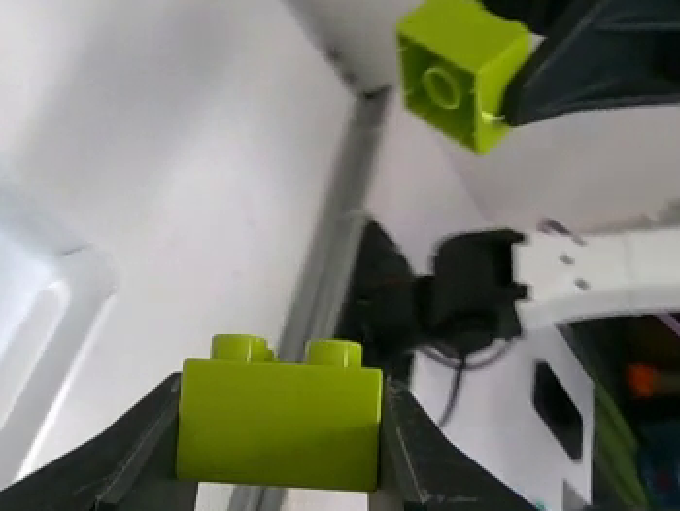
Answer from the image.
Question: Give me the range from the camera to point 148,508. Answer in a sentence.
Answer: The camera is separated from point 148,508 by 101 mm.

Question: How far from point 521,220 is point 189,504? Answer in a sentence.
Answer: The segment joining point 189,504 and point 521,220 has a length of 843 mm.

Question: Checking: how far is point 475,135 from point 502,391? Answer in a sentence.
Answer: The distance of point 475,135 from point 502,391 is about 716 mm.

Question: the depth at point 502,391? Answer in a sentence.
Answer: Point 502,391 is at a depth of 888 mm.

Question: I want the one farther from the camera, point 521,220 or point 150,10. Answer in a sentence.
Answer: In terms of distance to the camera, between point 521,220 and point 150,10 the larger belongs to point 521,220.

Question: point 123,129 vs point 189,504, which is further away
Answer in a sentence.
Answer: Between point 123,129 and point 189,504, the more distant from the lens is point 123,129.

Question: Kindly provide the distance between point 148,508 and point 123,129. Answer in a sentence.
Answer: The vector from point 148,508 to point 123,129 has a length of 424 mm.

